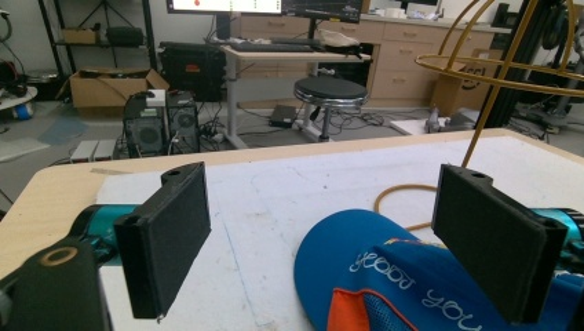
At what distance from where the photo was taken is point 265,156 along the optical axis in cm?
50.7

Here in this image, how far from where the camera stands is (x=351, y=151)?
554mm

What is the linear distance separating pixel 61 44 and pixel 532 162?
3.054 meters

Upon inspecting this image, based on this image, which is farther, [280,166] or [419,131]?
[419,131]

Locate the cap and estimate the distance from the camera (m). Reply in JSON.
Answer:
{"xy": [386, 275], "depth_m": 0.206}

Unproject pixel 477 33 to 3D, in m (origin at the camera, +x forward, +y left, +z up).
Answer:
(2.963, -1.850, 1.314)

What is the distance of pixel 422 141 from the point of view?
24.52 inches

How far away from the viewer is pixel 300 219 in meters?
0.344

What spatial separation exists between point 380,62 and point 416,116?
61.9 cm

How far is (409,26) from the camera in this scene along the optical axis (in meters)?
2.747

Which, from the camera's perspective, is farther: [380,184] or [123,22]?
[123,22]

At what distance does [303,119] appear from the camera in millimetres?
2440

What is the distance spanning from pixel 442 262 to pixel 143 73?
8.732ft

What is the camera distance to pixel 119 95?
7.055ft

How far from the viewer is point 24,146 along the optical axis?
1.755 m

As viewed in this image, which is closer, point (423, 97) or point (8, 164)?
point (8, 164)

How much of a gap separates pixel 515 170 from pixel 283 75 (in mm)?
1638

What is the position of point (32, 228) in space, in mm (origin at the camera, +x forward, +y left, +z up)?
(316, 277, -67)
